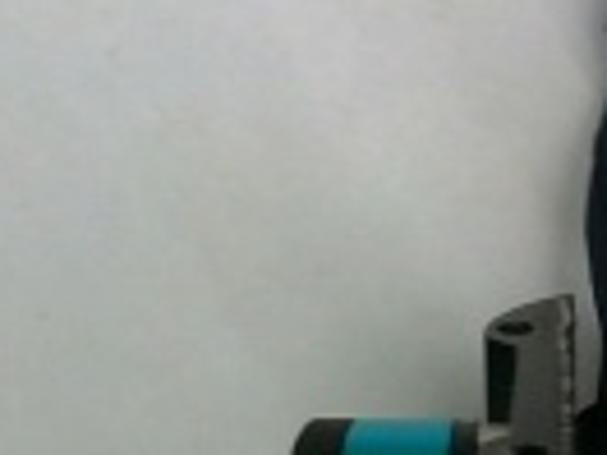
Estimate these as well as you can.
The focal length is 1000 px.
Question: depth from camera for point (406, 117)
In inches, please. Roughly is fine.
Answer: About 5 in.

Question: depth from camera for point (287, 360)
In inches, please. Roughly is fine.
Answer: About 5 in.

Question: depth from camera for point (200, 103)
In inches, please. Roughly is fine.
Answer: About 5 in.

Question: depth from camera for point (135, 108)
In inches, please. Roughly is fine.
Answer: About 5 in.

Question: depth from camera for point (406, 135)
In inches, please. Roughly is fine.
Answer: About 5 in.

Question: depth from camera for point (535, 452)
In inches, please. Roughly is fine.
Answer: About 3 in.

